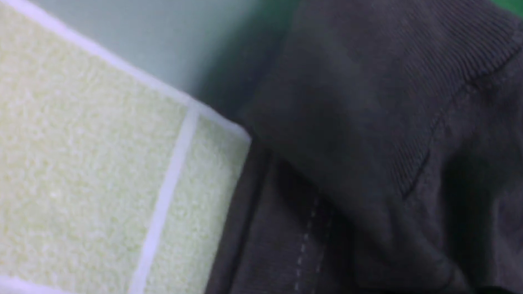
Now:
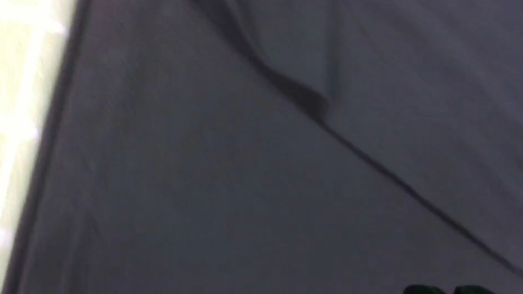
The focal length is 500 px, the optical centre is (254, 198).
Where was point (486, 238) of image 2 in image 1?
out of view
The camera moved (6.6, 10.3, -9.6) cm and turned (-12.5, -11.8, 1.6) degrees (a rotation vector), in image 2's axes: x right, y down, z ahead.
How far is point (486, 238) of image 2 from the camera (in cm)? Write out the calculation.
Match in image 1: out of view, so can't triangulate
Depth ≈ 33.0 cm
